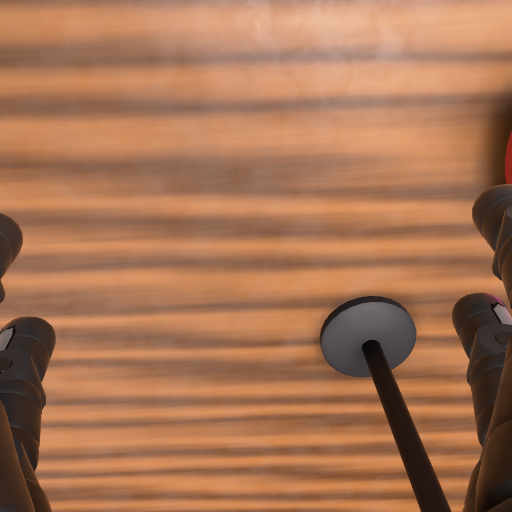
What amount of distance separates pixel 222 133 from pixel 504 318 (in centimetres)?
31.5

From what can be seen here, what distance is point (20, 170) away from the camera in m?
0.407

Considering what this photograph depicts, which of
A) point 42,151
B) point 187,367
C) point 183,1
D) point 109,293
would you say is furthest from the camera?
point 187,367

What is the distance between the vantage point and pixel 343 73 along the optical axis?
374mm

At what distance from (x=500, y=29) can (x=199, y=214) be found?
1.009 feet

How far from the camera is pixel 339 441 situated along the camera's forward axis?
0.595 meters

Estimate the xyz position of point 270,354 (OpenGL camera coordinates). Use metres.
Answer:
(0.017, -0.118, -0.519)

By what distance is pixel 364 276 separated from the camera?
0.471 m

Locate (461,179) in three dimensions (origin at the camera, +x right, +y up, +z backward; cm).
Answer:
(20.0, 7.5, -42.2)

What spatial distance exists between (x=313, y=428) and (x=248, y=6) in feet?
1.635

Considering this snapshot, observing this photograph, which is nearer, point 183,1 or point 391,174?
point 183,1

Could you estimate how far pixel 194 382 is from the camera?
53.7cm

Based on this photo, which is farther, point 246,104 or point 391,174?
point 391,174

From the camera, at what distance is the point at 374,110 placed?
389 millimetres

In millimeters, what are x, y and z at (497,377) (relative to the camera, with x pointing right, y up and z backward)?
(60, -30, -108)

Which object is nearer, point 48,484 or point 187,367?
point 187,367

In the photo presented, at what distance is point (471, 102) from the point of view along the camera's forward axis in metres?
0.388

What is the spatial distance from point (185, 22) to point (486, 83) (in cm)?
26.5

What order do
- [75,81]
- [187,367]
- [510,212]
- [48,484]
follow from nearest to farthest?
[510,212]
[75,81]
[187,367]
[48,484]

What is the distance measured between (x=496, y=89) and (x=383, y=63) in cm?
10.6

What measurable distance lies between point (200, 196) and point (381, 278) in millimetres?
214

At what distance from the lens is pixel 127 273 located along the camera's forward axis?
462 millimetres

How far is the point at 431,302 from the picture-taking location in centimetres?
49.0
